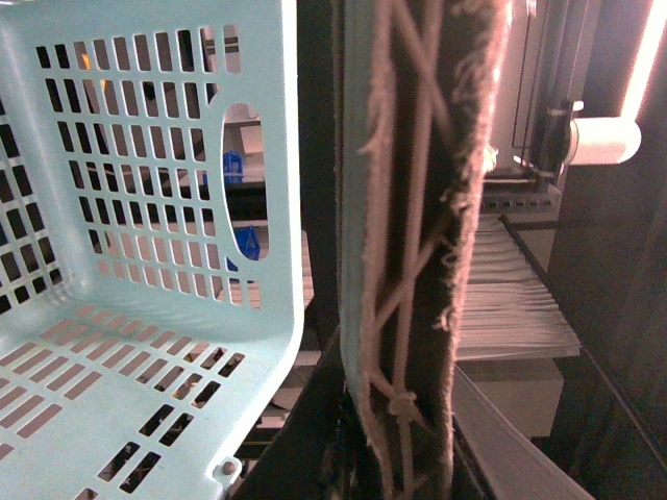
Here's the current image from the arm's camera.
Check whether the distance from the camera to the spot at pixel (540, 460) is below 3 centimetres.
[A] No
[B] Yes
A
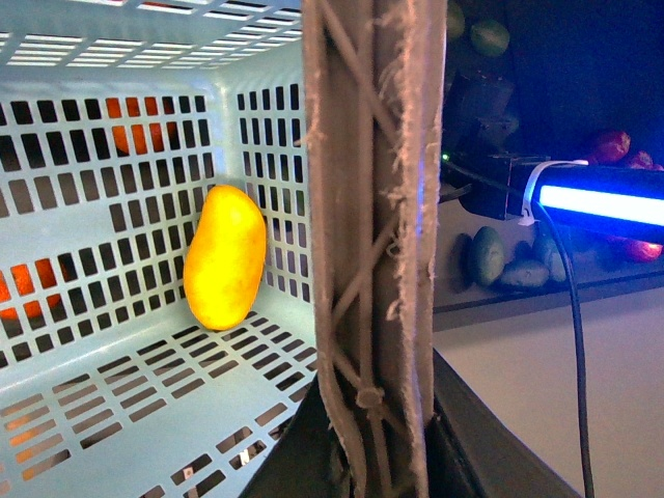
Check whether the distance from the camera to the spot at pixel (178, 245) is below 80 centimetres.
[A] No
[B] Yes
B
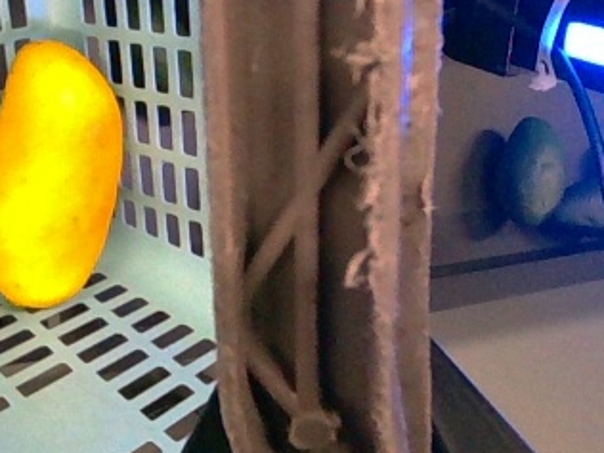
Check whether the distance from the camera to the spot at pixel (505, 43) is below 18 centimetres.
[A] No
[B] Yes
A
